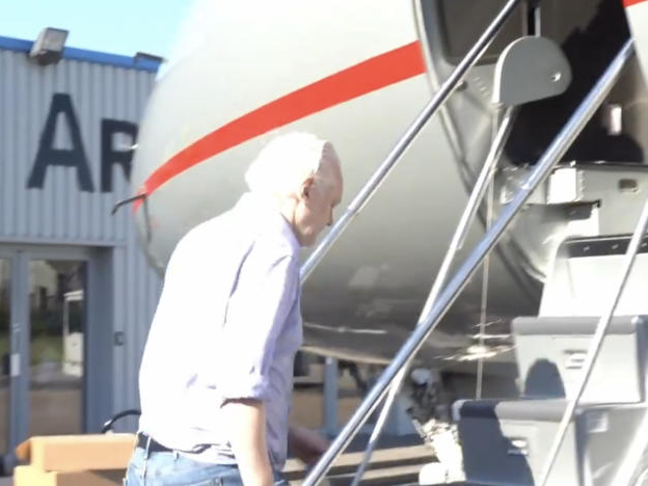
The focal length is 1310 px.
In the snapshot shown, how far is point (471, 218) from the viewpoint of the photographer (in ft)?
12.1

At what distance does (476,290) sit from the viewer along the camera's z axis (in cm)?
404

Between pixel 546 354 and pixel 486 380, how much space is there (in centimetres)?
197

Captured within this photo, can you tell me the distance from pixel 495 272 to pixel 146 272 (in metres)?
9.03

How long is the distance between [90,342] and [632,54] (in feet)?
31.1

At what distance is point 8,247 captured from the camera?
38.4ft

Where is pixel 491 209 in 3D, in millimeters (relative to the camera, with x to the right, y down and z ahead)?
(487, -98, 3786)

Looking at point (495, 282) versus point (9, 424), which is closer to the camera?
point (495, 282)

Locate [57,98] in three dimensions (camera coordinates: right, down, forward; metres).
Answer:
(-2.44, -1.33, 11.97)

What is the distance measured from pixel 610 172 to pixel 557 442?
1155mm

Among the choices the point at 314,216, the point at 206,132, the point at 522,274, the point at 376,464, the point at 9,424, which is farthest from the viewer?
the point at 9,424

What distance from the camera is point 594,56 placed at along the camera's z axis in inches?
167

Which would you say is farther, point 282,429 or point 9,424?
point 9,424

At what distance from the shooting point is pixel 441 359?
203 inches

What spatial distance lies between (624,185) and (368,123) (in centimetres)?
80

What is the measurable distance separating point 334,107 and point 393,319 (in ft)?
2.86

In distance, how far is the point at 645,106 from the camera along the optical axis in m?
4.14

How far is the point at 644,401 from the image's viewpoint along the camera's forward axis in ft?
10.4

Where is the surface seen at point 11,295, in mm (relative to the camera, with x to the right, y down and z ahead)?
(-2797, 470, 11719)

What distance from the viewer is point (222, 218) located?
2.68 meters

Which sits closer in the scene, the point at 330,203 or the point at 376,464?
the point at 330,203

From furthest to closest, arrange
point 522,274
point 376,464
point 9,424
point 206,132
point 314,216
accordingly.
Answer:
point 9,424
point 376,464
point 206,132
point 522,274
point 314,216

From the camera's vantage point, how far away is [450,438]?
613cm
